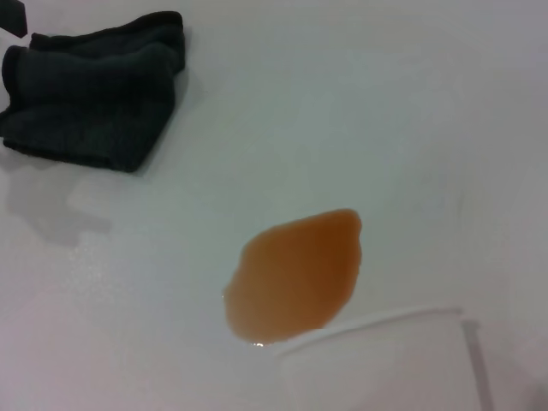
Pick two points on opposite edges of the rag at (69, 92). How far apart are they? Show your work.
Physical span ≈ 9.8 cm
Edge pixels: (7, 92), (175, 92)
Apparent span = 175 - 7 = 168 px
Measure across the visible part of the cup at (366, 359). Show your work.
Physical span ≈ 8.1 cm
Edge pixels: (279, 359), (469, 359)
Apparent span = 469 - 279 = 190 px
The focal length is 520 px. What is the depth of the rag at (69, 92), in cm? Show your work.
Depth = focal length · physical span / apparent span = 520 · 9.8 / 168 = 30.3 cm
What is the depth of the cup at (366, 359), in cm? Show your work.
Depth = focal length · physical span / apparent span = 520 · 8.1 / 190 = 22.2 cm
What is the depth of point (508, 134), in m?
0.27
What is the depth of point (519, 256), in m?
0.24
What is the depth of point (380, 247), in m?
0.25
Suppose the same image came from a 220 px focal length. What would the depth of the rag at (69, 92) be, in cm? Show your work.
Depth = focal length · physical span / apparent span = 220 · 9.8 / 168 = 12.8 cm
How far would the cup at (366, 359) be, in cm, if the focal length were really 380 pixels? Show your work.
Depth = focal length · physical span / apparent span = 380 · 8.1 / 190 = 16.2 cm
